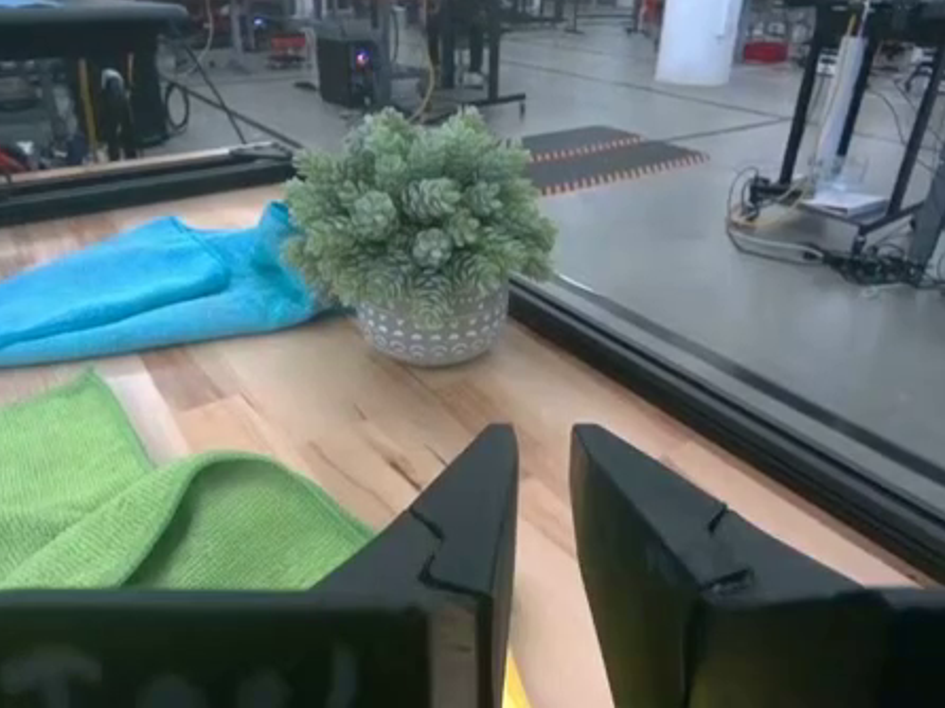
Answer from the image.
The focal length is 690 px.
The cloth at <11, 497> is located 12.1 inches from the end effector's fingertips.
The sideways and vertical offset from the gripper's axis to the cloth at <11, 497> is 8.8 inches left and 4.9 inches down.
